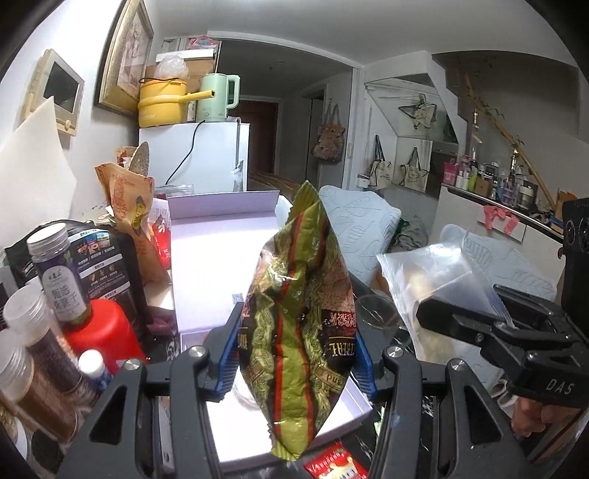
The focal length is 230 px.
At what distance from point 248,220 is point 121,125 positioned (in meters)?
0.779

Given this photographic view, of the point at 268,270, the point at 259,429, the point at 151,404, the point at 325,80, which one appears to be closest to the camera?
the point at 151,404

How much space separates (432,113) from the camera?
1962mm

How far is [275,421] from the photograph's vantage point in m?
0.076

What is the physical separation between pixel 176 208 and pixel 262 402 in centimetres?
39.7

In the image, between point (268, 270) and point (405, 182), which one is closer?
point (268, 270)

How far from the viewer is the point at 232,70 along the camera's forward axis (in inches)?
74.28

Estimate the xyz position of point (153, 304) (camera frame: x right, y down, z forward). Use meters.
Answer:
(-0.255, 0.101, 0.348)

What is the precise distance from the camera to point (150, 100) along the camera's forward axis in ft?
2.061

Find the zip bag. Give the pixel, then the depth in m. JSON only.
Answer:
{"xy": [434, 272], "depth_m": 0.108}

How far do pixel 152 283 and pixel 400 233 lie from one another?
209.8 cm

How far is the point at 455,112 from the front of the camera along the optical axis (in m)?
1.233

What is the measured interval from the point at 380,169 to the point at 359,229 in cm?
149.4

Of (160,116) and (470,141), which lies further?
(470,141)

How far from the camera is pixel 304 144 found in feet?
9.948

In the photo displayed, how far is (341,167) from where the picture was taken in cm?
208.0

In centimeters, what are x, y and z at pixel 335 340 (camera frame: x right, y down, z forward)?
(1.8, 3.8, 8.8)

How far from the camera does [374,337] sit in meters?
0.087

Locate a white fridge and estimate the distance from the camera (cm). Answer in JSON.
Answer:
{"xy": [206, 158], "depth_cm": 88.1}

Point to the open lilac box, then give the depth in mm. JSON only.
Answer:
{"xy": [217, 258], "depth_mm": 396}

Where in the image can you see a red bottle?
(99,331)
